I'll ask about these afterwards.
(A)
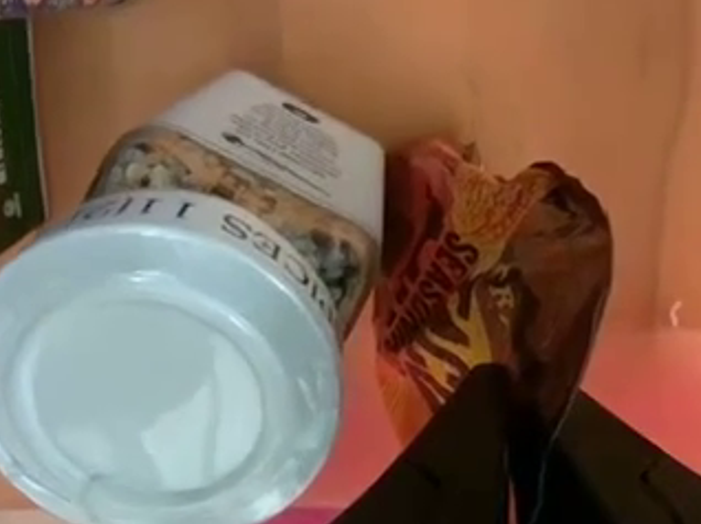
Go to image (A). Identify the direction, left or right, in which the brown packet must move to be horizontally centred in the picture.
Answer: Left.
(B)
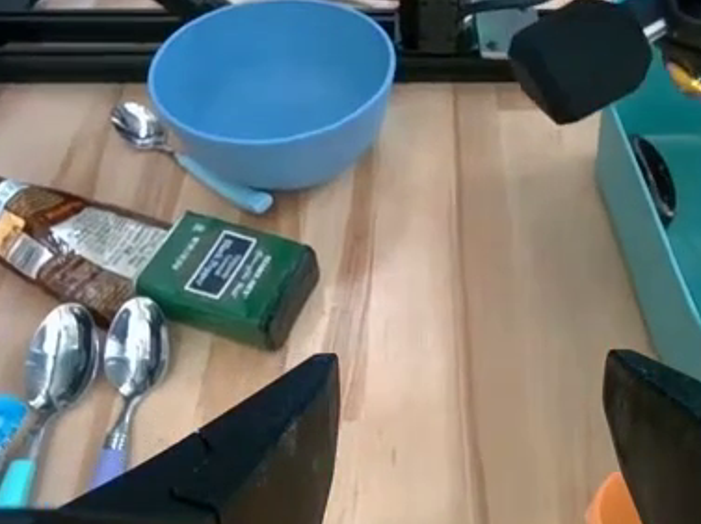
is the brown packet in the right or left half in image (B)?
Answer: Left.
